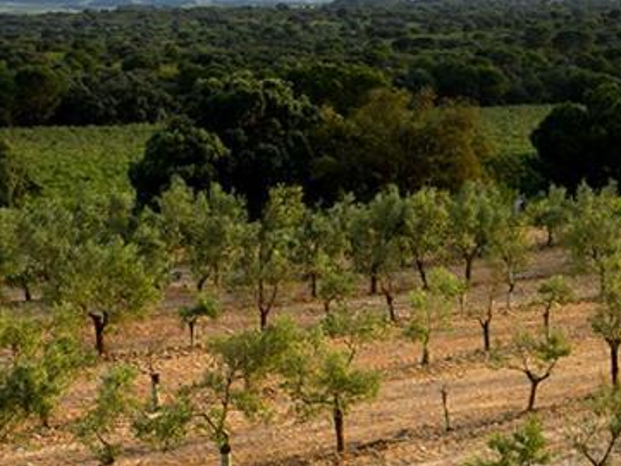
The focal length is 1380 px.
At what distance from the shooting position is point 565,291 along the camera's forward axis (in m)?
39.6

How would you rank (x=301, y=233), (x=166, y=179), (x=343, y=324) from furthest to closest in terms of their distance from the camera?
1. (x=166, y=179)
2. (x=301, y=233)
3. (x=343, y=324)

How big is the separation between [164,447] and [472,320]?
57.5 feet

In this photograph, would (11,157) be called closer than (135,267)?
No

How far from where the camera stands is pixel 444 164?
211ft

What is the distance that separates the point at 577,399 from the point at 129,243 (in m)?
16.0

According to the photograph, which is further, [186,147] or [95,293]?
[186,147]

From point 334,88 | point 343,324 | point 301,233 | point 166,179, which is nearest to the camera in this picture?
point 343,324

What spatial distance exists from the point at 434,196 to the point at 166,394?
61.2ft

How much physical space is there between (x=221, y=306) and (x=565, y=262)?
49.9 feet

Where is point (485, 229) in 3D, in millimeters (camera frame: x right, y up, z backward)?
(6290, 124, -48809)

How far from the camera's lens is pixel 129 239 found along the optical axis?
46924mm

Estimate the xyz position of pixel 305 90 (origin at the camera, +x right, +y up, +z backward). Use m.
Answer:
(-0.23, 8.12, -78.28)

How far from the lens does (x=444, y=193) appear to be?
191ft

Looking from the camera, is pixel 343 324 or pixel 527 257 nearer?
pixel 343 324

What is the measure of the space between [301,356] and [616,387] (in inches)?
271

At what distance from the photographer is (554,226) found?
54813 mm

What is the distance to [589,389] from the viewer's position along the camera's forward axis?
35136 millimetres

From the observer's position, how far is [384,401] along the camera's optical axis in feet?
114

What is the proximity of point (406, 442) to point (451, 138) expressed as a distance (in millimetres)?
34968

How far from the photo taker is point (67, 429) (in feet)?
107

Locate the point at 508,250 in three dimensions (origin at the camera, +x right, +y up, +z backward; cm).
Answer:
(682, -59, -4693)

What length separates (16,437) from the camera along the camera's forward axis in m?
26.8
